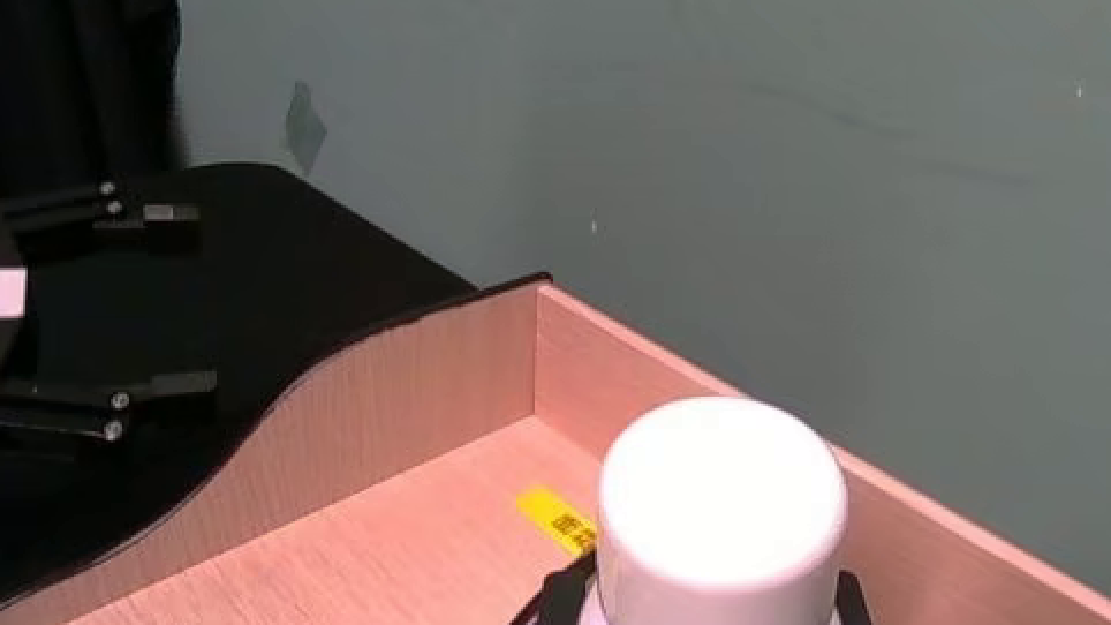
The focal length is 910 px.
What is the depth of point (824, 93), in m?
0.385
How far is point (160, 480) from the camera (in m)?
0.408
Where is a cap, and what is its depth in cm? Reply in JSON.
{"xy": [722, 508], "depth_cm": 12.0}
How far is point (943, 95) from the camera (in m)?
0.348
